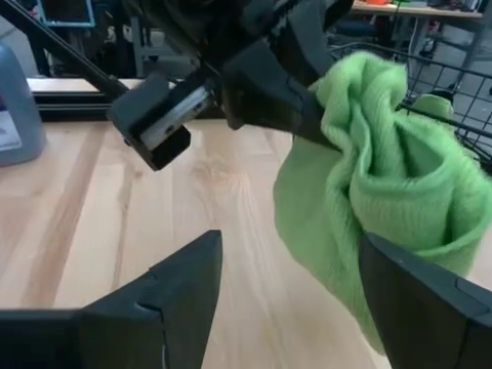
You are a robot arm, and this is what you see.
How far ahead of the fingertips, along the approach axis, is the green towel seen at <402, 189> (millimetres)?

~31 mm

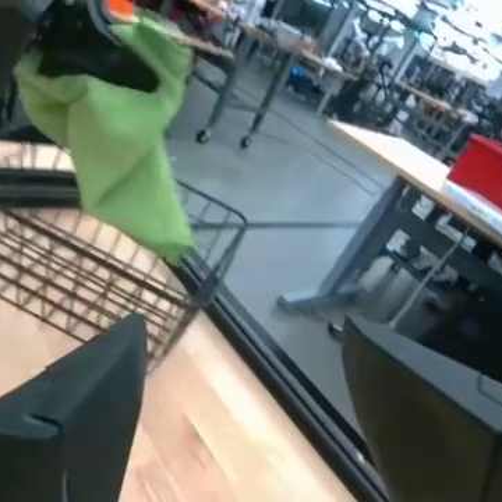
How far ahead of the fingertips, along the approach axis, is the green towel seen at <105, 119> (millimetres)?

~229 mm

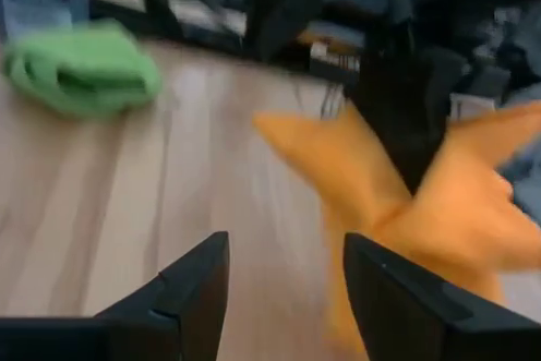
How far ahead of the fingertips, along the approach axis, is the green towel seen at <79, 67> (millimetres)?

~259 mm

